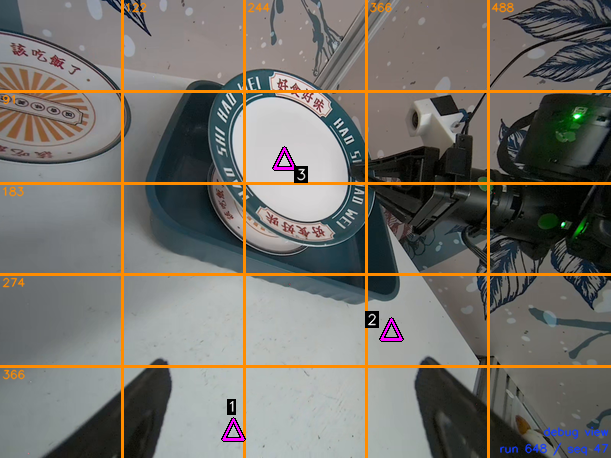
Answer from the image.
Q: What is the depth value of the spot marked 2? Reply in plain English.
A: Somewhere near 17.3in.
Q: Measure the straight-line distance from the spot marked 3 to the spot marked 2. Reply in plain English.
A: Estimated: 13.0in.
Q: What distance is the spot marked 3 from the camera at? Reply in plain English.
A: Roughly 10.1in from the viewpoint.
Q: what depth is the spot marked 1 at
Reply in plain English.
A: Its depth is about 9.5in.
